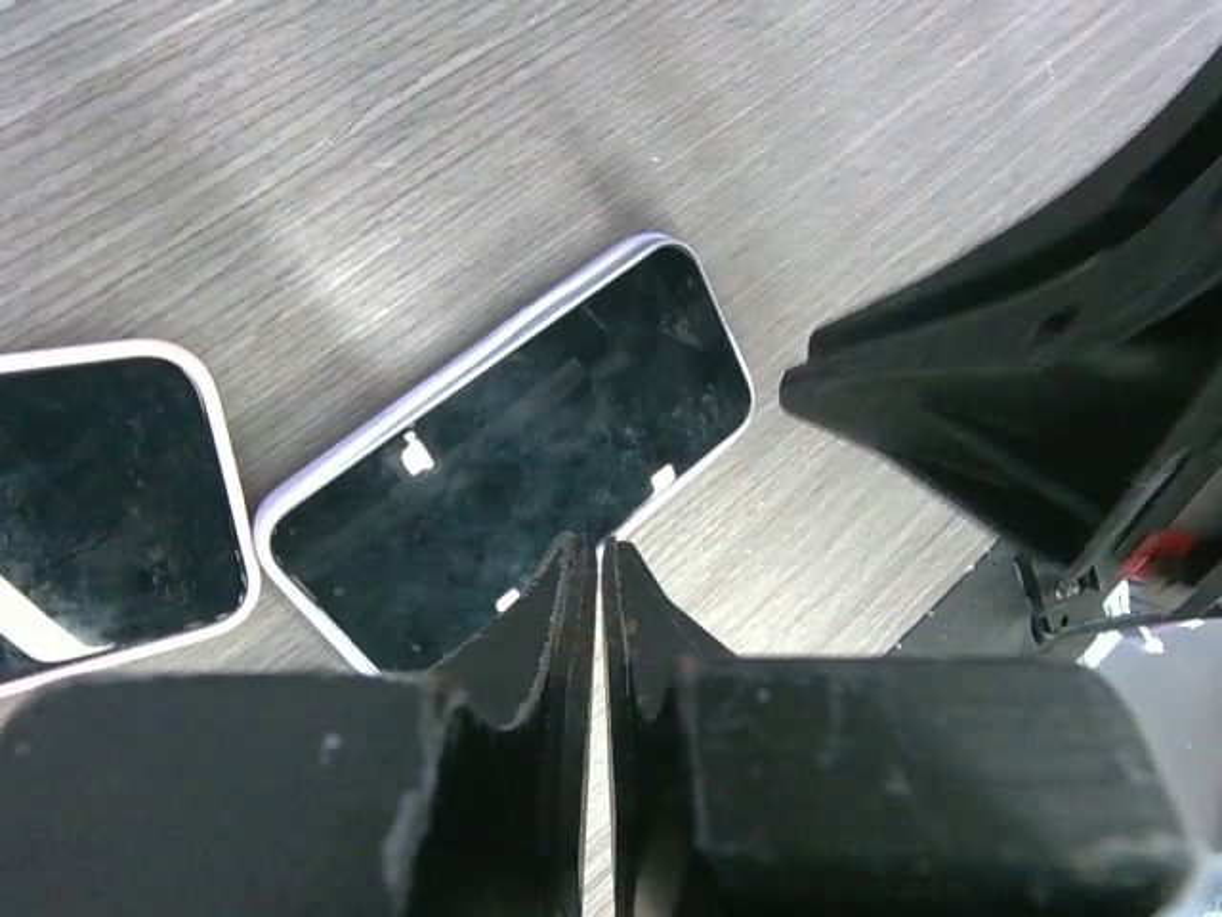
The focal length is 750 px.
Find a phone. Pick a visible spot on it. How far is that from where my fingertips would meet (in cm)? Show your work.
Where the fingertips would meet: pixel (596, 554), depth ≈ 14.9 cm
Phone: pixel (579, 415), depth ≈ 22.2 cm
Forward = object depth - fingertip depth = 22.2 - 14.9 = 7.3 cm
Right of the fingertips ≈ -0.7 cm
Down from the fingertips ≈ -3.2 cm
Distance = sqrt(forward^2 + right^2 + down^2) = sqrt(7.3^2 + (-0.7)^2 + (-3.2)^2) = 8.0 cm
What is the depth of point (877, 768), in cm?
3.2
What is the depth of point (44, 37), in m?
0.159
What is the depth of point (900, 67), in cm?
26.9
